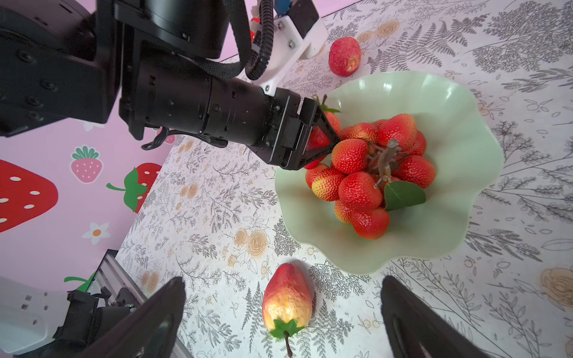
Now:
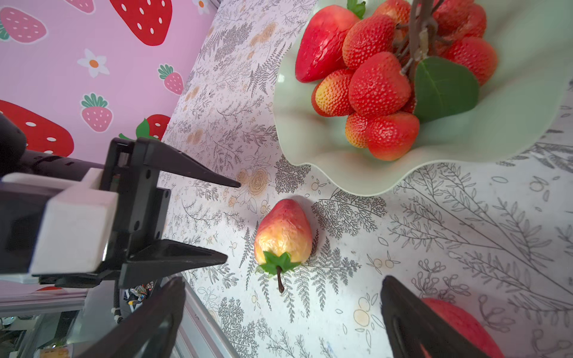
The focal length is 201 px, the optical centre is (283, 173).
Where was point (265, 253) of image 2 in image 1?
[275, 321]
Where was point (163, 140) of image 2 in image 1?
[153, 189]
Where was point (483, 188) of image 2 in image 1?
[436, 262]
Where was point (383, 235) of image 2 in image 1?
[369, 299]
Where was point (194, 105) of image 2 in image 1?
[188, 158]
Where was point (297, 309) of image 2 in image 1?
out of view
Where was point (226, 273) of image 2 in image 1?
[227, 335]
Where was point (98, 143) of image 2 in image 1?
[83, 194]
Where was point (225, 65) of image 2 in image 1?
hidden
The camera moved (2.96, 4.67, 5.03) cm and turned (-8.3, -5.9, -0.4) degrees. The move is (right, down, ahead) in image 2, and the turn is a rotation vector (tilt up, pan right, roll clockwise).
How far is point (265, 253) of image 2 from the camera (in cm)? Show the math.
Match in image 1: (275, 321)
Lens distortion: small, but non-square pixels can throw off triangulation
Depth by eye ≈ 18.2 cm
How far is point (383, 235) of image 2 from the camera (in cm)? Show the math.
Match in image 1: (369, 299)
Lens distortion: small, but non-square pixels can throw off triangulation
Depth by eye ≈ 17.5 cm
